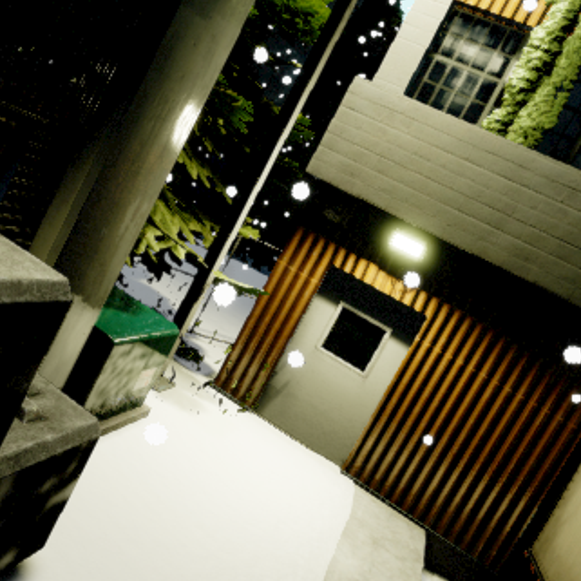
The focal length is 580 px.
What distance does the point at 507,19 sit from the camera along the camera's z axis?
25.5ft

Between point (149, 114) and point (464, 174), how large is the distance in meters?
4.93

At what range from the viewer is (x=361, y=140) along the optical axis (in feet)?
26.4

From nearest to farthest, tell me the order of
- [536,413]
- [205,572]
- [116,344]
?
1. [205,572]
2. [116,344]
3. [536,413]

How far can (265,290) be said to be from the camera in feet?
28.3

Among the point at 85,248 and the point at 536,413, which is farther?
the point at 536,413

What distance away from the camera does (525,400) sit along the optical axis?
306 inches

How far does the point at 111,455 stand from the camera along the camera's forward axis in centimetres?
545

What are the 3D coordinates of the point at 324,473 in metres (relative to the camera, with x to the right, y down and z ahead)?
(0.42, 2.39, 7.91)

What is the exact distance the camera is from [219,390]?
344 inches

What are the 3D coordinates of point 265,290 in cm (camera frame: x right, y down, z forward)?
(-41, -3, 862)

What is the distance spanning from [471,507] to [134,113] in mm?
6665

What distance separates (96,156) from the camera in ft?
12.5

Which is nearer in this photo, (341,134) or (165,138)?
(165,138)

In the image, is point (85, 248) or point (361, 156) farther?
point (361, 156)

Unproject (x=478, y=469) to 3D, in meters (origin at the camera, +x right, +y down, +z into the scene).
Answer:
(2.41, 2.30, 7.92)

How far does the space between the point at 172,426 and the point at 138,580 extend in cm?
255

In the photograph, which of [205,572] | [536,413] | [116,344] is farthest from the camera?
[536,413]

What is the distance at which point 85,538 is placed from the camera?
4288mm

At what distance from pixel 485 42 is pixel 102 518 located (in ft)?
24.4

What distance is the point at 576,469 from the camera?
24.9ft

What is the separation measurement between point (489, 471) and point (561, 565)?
1474 millimetres

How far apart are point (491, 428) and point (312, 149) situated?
57.3ft
